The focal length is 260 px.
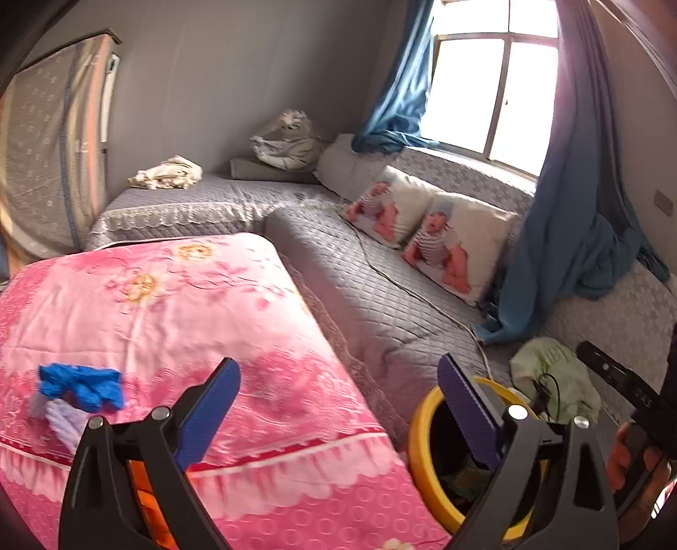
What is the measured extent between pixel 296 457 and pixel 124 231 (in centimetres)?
130.6

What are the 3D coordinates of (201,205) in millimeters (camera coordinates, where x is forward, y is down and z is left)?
(1112, -403, 678)

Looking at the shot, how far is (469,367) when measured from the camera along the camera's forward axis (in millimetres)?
527

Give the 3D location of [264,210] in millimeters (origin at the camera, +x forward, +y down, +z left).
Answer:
(1265, -395, 385)

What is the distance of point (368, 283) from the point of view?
76.7cm

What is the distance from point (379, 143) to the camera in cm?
147.9

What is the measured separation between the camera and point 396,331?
1.994ft

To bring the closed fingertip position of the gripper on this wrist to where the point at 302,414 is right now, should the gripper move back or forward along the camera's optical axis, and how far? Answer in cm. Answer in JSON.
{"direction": "forward", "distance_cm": 10.6}

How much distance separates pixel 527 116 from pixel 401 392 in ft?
5.574

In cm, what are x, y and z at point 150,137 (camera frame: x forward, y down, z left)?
(136.5, -116.7, 146.1)

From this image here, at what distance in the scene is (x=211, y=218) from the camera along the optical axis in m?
1.133

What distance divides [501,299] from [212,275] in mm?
821

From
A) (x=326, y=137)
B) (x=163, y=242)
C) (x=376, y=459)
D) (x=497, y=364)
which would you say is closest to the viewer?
(x=376, y=459)

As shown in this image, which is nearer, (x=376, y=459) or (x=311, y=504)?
(x=311, y=504)

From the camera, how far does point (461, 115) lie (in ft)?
4.606

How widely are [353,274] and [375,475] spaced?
24.95 inches

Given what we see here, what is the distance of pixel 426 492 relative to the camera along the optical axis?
0.628 feet

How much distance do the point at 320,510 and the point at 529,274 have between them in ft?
2.867

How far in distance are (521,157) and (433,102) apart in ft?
2.811

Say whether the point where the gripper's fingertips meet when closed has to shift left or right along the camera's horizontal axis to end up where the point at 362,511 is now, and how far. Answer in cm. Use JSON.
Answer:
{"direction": "right", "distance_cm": 2.0}

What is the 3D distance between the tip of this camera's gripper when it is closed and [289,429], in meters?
0.142

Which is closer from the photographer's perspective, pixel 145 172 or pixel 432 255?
pixel 432 255

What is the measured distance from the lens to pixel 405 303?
722mm

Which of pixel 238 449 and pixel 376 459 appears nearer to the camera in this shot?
pixel 238 449

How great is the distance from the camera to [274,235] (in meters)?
1.146

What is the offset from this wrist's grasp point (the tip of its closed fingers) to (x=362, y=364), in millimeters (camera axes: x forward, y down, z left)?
(490, 155, -59)

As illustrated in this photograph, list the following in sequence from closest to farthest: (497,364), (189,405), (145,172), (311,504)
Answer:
(189,405) < (311,504) < (497,364) < (145,172)
